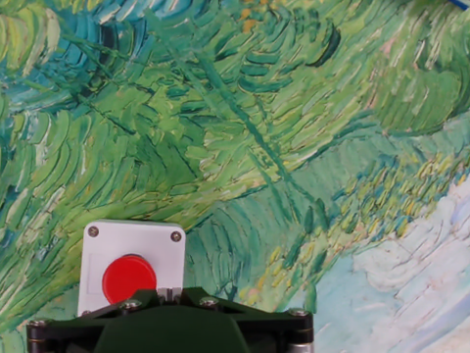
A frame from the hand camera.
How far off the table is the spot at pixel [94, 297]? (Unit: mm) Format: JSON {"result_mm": 71}
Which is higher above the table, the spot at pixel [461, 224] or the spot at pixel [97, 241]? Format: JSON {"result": "spot at pixel [97, 241]"}
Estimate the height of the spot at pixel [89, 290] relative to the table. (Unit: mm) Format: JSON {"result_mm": 70}
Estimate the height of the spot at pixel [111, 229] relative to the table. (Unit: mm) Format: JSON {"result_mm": 68}
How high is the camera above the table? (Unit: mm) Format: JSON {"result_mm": 379}
